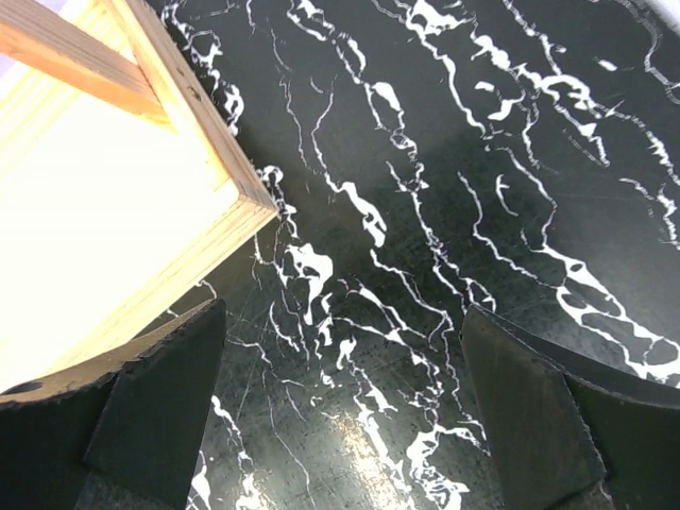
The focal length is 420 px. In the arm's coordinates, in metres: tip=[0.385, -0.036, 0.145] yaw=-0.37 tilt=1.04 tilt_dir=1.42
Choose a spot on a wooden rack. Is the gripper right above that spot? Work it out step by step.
Wooden rack: at (128, 213)
Where the gripper would land: (412, 314)
Gap right in the image ≈ -0.239 m
Gap up in the image ≈ 0.088 m
Image right, in the arm's axes = (cos(yaw), sin(yaw)) = (cos(-0.37), sin(-0.37)) = (0.932, -0.362)
Image up, in the arm's axes = (-sin(yaw), cos(yaw)) = (0.362, 0.932)
Move = gap right * image right + gap up * image up = -0.239 * (0.932, -0.362) + 0.088 * (0.362, 0.932) = (-0.191, 0.169) m
Goal = tip + move = (0.385, -0.036) + (-0.191, 0.169) = (0.194, 0.133) m
Distance to move = sqrt((-0.191)^2 + 0.169^2) = 0.255 m
Lined up (within 0.02 m)? 0.255 >= 0.02, so no
